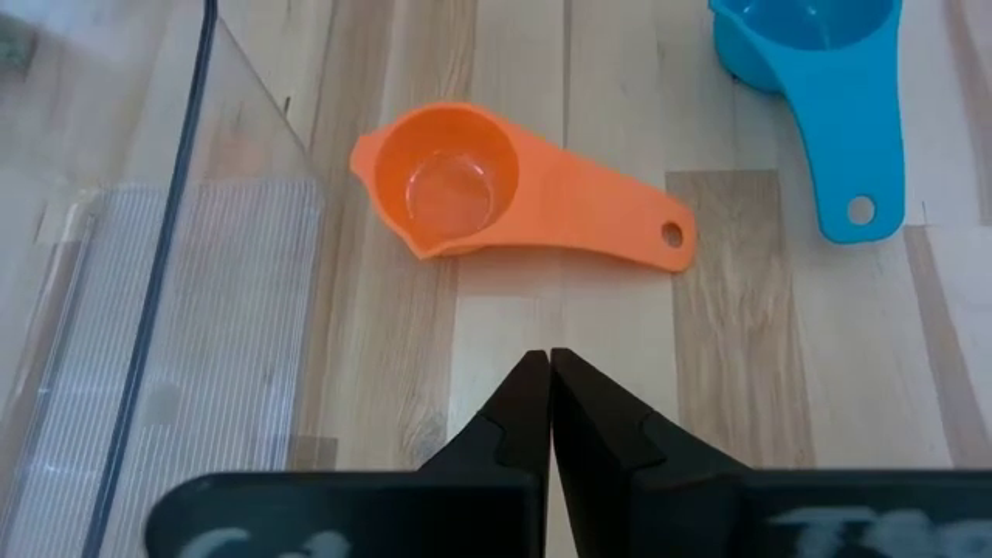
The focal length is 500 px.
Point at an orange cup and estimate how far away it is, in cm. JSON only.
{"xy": [476, 186], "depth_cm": 21.5}
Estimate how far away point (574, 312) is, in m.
0.20
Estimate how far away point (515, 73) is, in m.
0.24
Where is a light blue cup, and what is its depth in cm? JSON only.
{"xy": [839, 51], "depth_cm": 18.1}
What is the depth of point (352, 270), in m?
0.22
